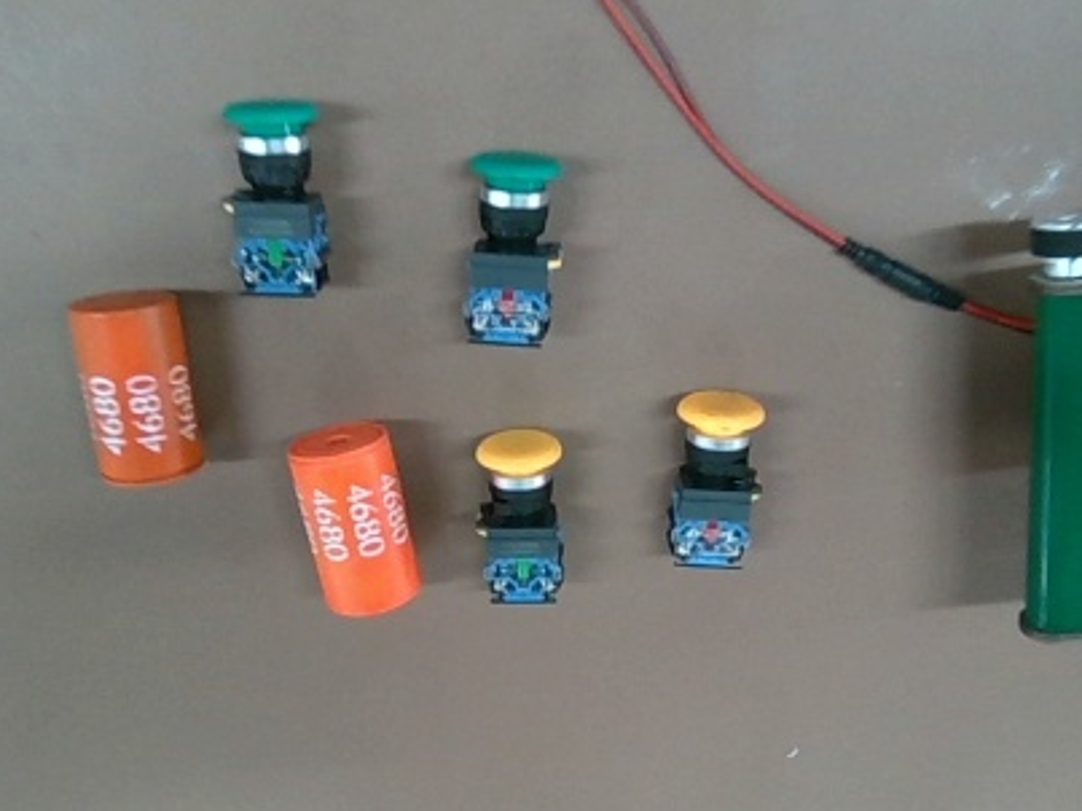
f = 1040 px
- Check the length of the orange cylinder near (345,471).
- 8.9cm.
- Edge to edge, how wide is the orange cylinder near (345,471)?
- 4.5cm.
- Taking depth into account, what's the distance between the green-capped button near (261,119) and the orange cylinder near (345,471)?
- 14.9cm.
